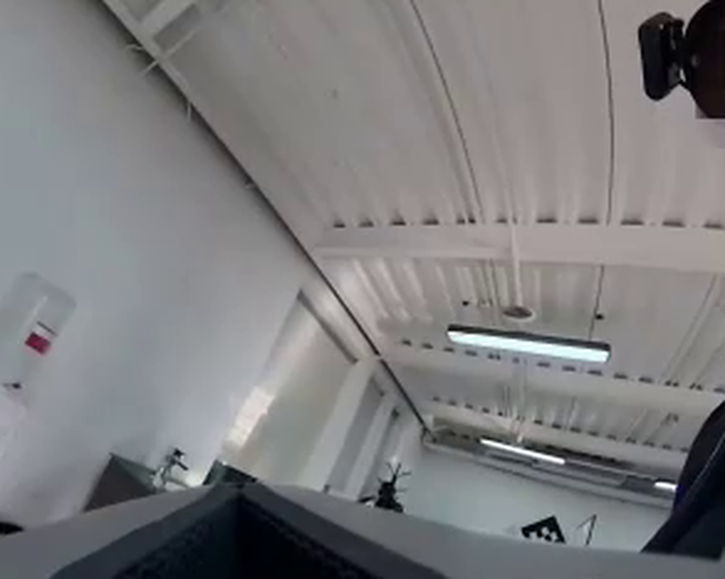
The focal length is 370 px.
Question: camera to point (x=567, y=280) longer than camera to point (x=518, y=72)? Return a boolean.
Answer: True

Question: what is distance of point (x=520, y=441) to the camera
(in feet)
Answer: 18 feet

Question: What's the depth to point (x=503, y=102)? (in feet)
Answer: 6 feet

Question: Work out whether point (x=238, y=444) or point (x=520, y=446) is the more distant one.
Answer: Point (x=520, y=446)

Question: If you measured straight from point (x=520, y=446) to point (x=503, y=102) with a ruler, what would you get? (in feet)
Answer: 16 feet

